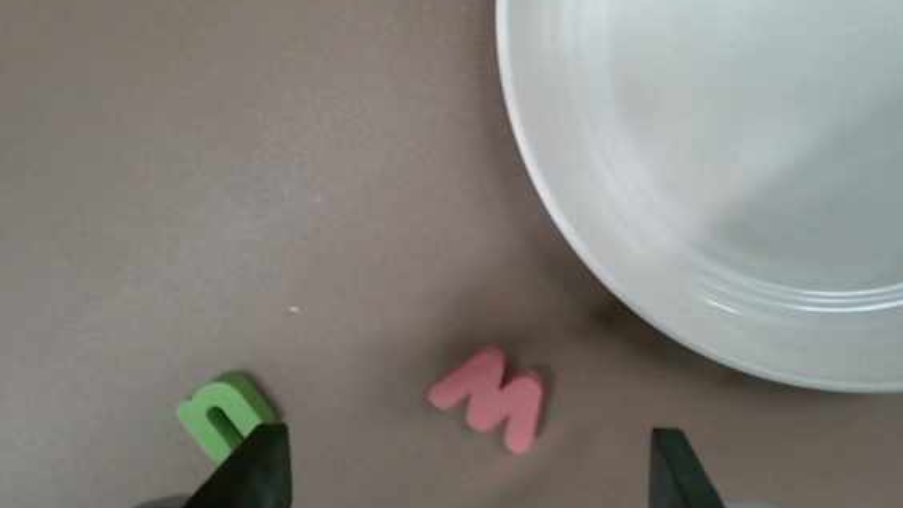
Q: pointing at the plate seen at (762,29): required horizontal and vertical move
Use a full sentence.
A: In the plane perpendicular to the gripper's axis, the tool must move to align with the plate seen at (762,29) by 81 mm right and 111 mm up.
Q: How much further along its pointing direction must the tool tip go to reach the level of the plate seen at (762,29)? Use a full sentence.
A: Looking down the gripper's axis, the fingertips are behind the plate seen at (762,29) by 22 mm.
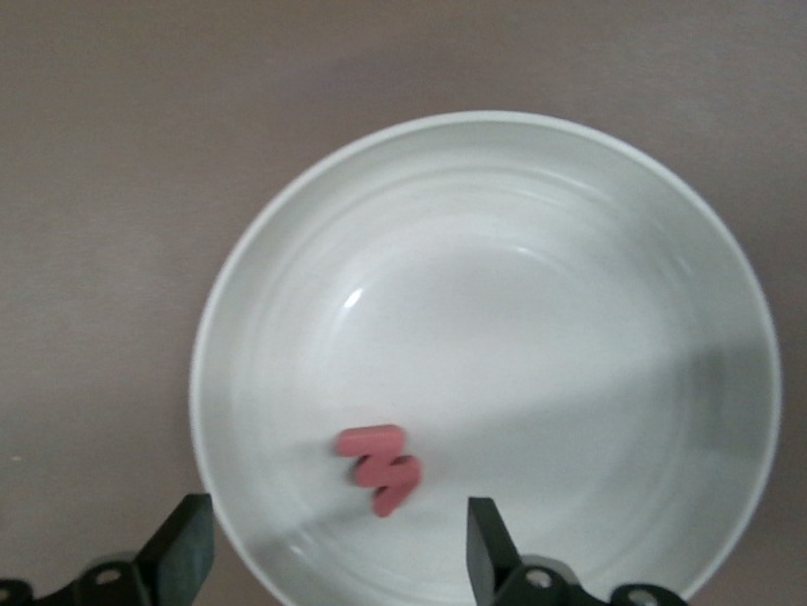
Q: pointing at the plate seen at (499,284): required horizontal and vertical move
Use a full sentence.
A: In the plane perpendicular to the gripper's axis, the tool must move to align with the plate seen at (499,284) by 55 mm right and 71 mm up.
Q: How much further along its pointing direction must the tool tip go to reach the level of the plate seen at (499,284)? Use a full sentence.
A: Looking down the gripper's axis, the fingertips are behind the plate seen at (499,284) by 35 mm.
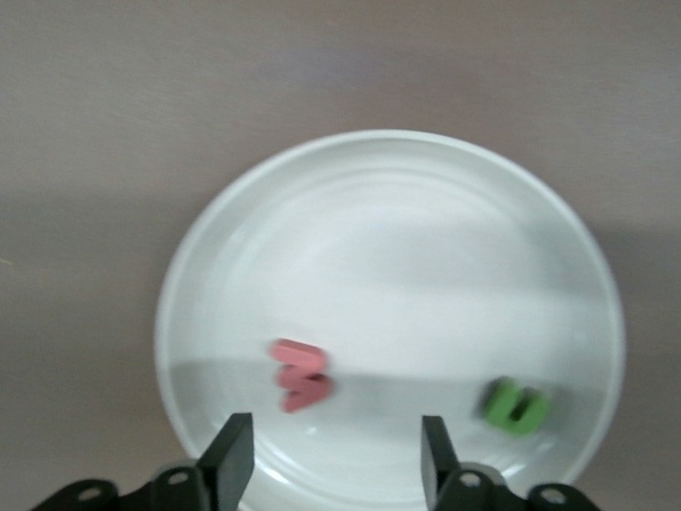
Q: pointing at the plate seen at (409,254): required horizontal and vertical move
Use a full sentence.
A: In the plane perpendicular to the gripper's axis, the tool must move to align with the plate seen at (409,254) by 30 mm right and 65 mm up.
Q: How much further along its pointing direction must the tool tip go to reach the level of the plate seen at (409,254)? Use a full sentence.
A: Looking down the gripper's axis, the fingertips are behind the plate seen at (409,254) by 42 mm.
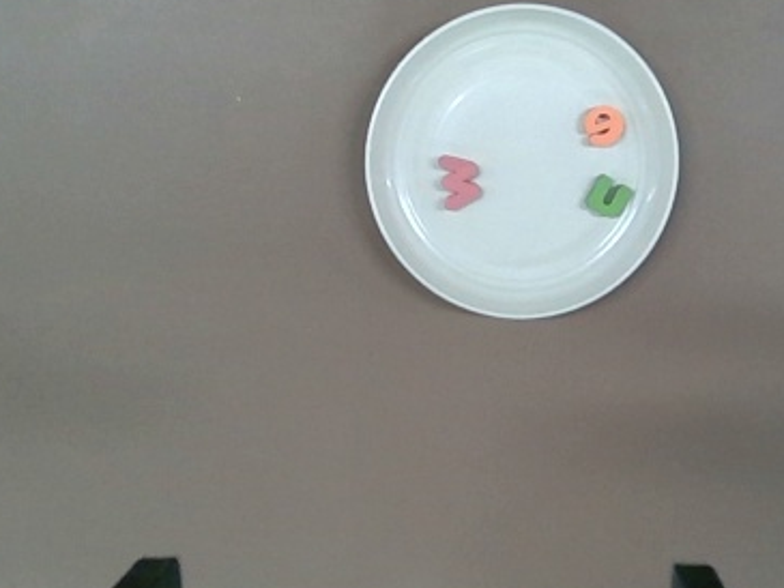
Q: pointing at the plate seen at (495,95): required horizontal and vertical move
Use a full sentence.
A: In the plane perpendicular to the gripper's axis, the tool must move to align with the plate seen at (495,95) by 19 mm right and 135 mm up.
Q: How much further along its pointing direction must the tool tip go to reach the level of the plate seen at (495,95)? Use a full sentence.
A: Looking down the gripper's axis, the fingertips are behind the plate seen at (495,95) by 390 mm.
